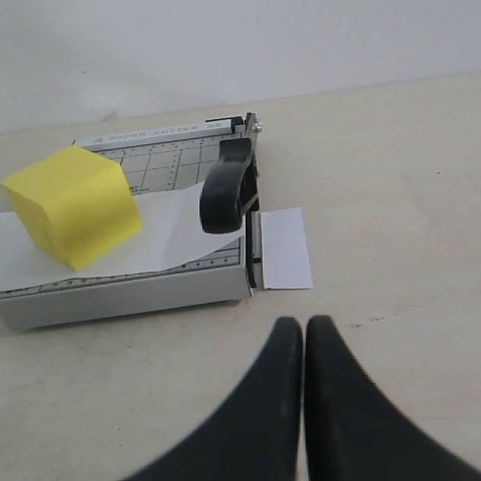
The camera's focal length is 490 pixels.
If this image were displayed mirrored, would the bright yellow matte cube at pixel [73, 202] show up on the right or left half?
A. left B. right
B

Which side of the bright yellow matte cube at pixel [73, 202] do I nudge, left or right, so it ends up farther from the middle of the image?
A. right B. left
A

